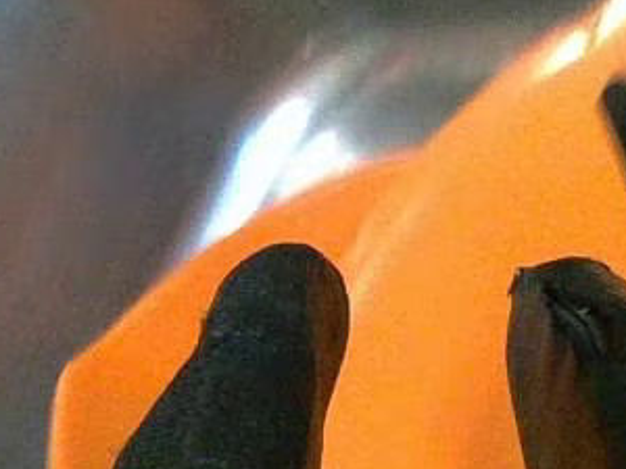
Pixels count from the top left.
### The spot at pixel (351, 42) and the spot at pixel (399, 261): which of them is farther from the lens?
The spot at pixel (351, 42), it's more distant.

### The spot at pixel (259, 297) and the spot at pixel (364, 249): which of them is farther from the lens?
The spot at pixel (364, 249), it's more distant.

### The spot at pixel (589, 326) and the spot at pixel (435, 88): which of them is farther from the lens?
The spot at pixel (435, 88), it's more distant.

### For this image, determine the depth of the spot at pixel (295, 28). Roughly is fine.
I'd estimate 13 inches.

